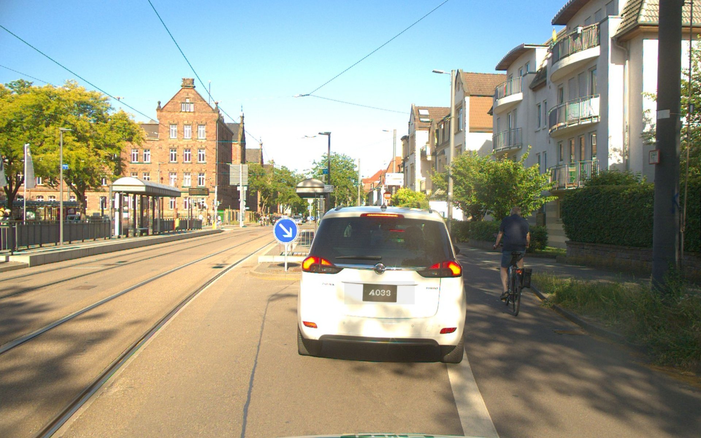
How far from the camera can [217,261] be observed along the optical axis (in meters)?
20.0

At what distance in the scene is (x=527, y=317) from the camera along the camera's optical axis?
9.69 m

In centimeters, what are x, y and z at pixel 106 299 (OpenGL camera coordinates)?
(-459, -148, -1085)

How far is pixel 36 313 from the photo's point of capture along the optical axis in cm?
927

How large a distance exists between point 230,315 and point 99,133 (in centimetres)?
5326

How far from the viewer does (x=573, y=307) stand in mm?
10231

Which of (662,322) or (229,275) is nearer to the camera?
(662,322)

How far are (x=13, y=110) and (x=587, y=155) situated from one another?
1846 inches

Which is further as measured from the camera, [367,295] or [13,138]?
[13,138]

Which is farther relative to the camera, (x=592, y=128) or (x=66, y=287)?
(x=592, y=128)

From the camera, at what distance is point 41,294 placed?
11546mm

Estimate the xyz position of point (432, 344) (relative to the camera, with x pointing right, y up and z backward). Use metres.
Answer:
(0.74, -1.20, -5.74)

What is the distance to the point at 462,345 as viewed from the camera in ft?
18.8

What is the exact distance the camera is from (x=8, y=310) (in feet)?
31.6

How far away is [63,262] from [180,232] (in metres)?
21.2

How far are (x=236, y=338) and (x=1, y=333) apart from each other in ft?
10.3

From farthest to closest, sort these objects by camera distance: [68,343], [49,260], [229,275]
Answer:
[49,260]
[229,275]
[68,343]

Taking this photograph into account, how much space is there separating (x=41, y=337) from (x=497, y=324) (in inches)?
249

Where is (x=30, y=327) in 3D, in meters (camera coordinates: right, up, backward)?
(-4.49, -1.47, -8.12)

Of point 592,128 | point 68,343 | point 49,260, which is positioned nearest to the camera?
point 68,343

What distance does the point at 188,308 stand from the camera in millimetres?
9829

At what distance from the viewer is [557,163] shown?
3035cm

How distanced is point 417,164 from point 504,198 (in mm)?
39065
